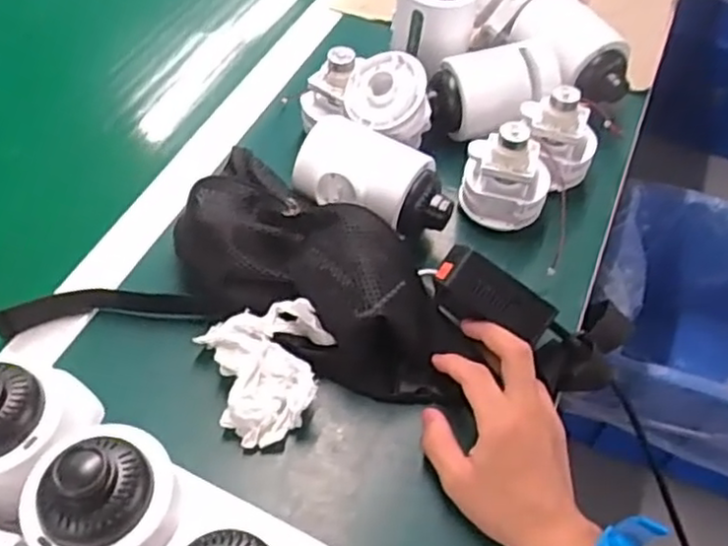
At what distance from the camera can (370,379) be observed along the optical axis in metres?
0.49

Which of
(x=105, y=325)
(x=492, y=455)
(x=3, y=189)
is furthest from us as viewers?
(x=3, y=189)

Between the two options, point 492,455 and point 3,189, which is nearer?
point 492,455

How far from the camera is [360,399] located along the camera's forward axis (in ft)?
1.62

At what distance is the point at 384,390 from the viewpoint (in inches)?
19.36

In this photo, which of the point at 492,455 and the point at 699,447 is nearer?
the point at 492,455

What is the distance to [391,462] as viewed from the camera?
18.38 inches

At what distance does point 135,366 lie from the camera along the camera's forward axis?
508 millimetres

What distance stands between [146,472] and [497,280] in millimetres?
242

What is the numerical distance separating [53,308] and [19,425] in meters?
0.16

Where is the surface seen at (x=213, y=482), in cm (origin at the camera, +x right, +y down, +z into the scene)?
(-9.8, 13.7, 45.8)

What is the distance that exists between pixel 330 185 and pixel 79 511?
0.943 ft

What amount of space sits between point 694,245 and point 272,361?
933 millimetres

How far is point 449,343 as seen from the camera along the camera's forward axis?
0.48m

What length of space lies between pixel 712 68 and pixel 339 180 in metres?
1.15

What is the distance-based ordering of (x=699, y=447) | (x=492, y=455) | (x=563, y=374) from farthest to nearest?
1. (x=699, y=447)
2. (x=563, y=374)
3. (x=492, y=455)

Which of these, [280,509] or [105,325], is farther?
[105,325]

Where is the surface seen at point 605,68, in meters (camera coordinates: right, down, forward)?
(0.214, -0.181, 0.620)

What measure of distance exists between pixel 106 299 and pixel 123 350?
42 millimetres

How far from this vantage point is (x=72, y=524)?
13.29 inches

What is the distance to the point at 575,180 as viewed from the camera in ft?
1.95

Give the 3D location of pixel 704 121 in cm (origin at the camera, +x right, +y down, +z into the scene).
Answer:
(68.7, -30.5, 140.9)

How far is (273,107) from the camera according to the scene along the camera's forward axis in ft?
2.19
